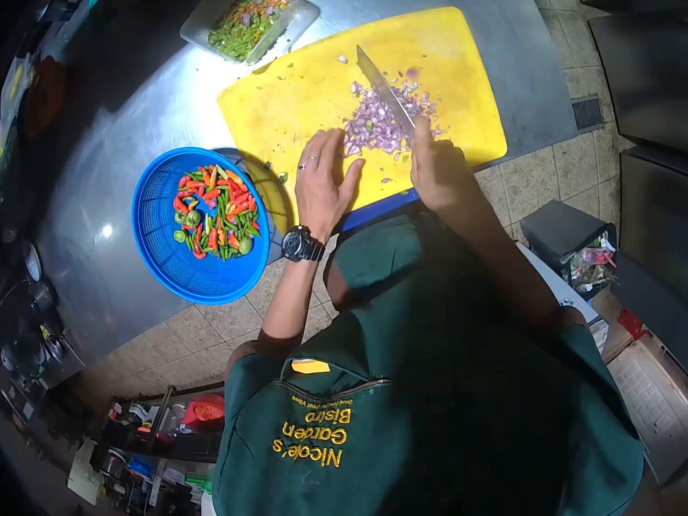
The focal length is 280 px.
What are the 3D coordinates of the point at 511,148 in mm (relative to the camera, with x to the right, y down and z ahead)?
(314, -213, 423)

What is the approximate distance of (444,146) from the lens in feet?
0.956

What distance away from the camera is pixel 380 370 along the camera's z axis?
0.719 ft

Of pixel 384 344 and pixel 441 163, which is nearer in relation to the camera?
pixel 384 344

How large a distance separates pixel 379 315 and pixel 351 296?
14.0 centimetres

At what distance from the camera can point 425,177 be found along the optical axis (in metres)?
0.298

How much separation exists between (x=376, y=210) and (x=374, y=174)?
0.213 feet

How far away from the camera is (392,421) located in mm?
178

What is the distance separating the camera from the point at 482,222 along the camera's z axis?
0.274 meters

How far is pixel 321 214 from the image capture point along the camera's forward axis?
15.90 inches

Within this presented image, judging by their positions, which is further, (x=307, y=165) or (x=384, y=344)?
(x=307, y=165)

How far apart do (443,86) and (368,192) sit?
0.227 m

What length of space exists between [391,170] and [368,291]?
20.1cm

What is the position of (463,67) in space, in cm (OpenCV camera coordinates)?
(19.1, -32.5, 34.7)

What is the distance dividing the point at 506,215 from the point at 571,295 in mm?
605

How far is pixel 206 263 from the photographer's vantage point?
0.504 metres

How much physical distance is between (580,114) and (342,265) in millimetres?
1706

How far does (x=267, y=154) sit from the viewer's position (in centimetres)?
42.7

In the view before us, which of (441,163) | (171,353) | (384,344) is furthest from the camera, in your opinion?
(171,353)

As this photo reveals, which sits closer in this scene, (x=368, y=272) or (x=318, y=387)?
(x=318, y=387)

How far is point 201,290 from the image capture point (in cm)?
46.5

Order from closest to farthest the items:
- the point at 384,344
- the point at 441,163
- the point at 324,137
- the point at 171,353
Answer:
the point at 384,344, the point at 441,163, the point at 324,137, the point at 171,353

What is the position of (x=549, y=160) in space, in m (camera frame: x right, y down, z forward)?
(1.120, -0.555, 1.133)
